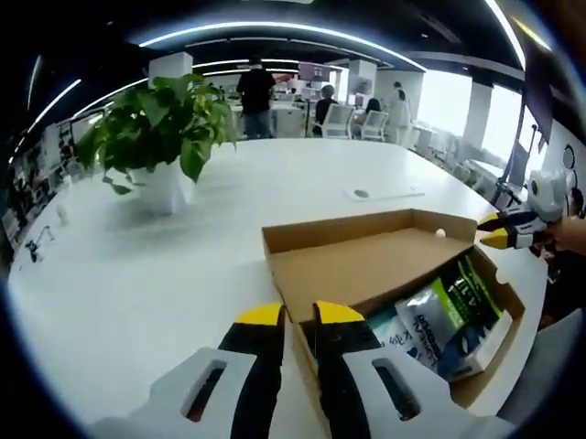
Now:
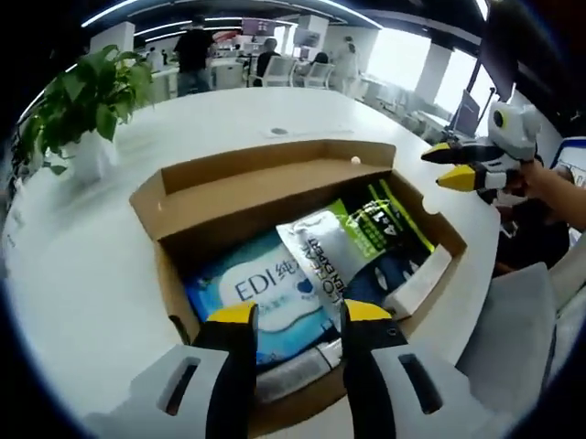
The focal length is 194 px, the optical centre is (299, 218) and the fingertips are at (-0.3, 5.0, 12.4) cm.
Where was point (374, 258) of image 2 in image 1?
[461, 327]
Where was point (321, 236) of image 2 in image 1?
[426, 312]
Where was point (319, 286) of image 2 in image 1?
[423, 353]
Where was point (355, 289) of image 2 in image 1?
[446, 353]
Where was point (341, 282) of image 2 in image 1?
[438, 349]
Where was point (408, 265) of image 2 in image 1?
[482, 330]
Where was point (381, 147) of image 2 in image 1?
[463, 222]
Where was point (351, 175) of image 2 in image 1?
[446, 255]
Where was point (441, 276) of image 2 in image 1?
[505, 337]
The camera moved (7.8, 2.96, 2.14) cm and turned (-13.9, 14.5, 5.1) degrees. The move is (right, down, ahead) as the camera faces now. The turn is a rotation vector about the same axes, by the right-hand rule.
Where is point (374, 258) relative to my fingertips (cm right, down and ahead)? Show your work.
In image 1: (461, 327)
Lens distortion: too large to triangulate
Depth ≈ 18.4 cm
Right of the camera ≈ 7.5 cm
Down from the camera ≈ 4.1 cm
From the fingertips = (right, down, depth) - fingertips = (7.5, 4.1, 18.4) - (-0.3, 5.0, 12.4) = (7.8, -0.9, 6.0) cm
Is that point where the fingertips would close? no
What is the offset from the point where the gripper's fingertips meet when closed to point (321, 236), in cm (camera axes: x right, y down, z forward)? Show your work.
In image 1: (426, 312)
Lens distortion: too large to triangulate
Depth ≈ 18.8 cm
Right of the camera = (x - centre x) × depth / focal length = (321 - 299) × 18.8 / 194 = 2.1 cm
Down from the camera = (y - centre y) × depth / focal length = (236 - 218) × 18.8 / 194 = 1.7 cm
From the fingertips = (right, down, depth) - fingertips = (2.1, 1.7, 18.8) - (-0.3, 5.0, 12.4) = (2.4, -3.3, 6.4) cm
Is that point where the fingertips would close? no
